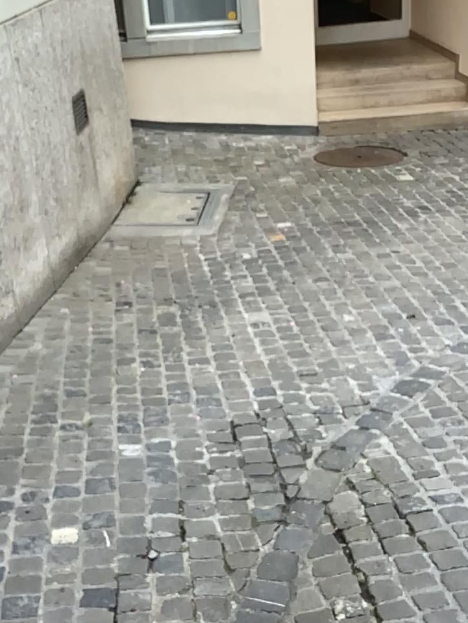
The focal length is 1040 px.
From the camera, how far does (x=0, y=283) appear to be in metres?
4.65

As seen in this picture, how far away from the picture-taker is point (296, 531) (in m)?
3.11

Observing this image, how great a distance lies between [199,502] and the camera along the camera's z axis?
3307 mm

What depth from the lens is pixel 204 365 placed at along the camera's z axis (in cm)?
440

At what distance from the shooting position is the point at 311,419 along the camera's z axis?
12.7ft

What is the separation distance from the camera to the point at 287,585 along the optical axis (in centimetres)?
284

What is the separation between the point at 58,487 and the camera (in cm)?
340
